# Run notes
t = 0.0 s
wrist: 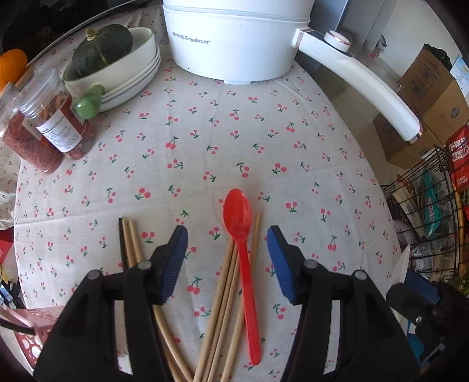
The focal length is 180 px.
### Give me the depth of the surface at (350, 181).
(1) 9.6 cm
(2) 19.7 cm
(2) 19.7 cm

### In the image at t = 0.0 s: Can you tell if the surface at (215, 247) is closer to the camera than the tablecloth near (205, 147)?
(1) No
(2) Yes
(2) Yes

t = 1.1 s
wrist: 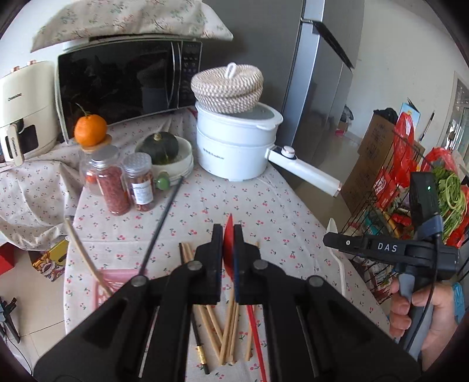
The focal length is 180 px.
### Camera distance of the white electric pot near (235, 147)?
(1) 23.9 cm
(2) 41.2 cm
(2) 41.2 cm

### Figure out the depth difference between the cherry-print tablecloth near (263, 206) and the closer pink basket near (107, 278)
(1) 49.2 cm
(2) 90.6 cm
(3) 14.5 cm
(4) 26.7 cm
(4) 26.7 cm

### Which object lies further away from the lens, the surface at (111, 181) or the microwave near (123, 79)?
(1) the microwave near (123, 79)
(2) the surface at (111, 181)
(1) the microwave near (123, 79)

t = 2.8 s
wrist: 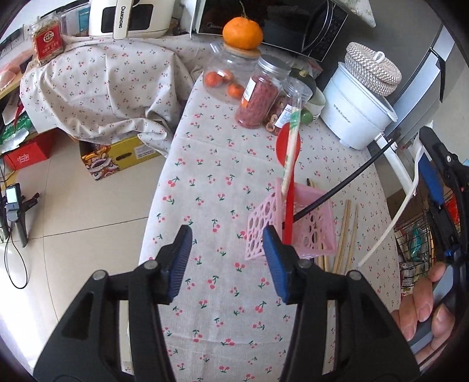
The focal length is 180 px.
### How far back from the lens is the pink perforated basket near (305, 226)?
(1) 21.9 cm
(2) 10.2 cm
(1) 21.9 cm

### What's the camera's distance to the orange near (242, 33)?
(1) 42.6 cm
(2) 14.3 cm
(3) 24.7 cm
(3) 24.7 cm

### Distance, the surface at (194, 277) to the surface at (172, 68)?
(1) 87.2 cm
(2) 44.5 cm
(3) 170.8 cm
(2) 44.5 cm

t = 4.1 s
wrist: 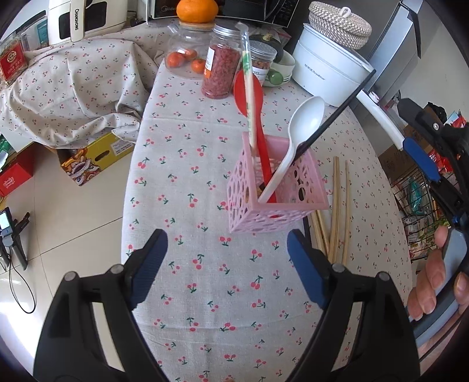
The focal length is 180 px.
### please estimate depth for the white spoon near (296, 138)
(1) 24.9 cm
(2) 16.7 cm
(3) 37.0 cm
(2) 16.7 cm

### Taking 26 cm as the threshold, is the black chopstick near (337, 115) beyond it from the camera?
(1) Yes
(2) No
(2) No

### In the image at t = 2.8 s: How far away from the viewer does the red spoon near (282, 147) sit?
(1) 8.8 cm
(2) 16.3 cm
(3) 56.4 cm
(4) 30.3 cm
(2) 16.3 cm

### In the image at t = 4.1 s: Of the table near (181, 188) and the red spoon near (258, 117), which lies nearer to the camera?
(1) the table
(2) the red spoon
(2) the red spoon

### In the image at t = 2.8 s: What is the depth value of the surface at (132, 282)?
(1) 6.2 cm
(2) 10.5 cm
(1) 6.2 cm

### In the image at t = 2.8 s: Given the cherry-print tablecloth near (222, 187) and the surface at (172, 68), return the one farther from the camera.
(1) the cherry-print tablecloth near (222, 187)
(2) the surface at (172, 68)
(2) the surface at (172, 68)

